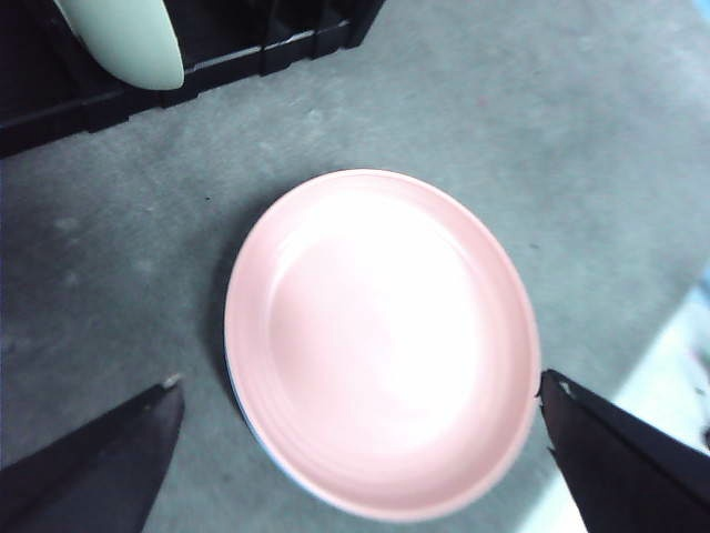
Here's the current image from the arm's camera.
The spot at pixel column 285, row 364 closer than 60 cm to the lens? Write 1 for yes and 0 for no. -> 1
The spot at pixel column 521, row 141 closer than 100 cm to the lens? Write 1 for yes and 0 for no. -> 1
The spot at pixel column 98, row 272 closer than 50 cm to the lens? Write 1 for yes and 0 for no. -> 1
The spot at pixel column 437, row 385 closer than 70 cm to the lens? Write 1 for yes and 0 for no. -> 1
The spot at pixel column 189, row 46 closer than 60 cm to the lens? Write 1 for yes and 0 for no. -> 1
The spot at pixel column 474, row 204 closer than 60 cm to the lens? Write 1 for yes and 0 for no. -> 1
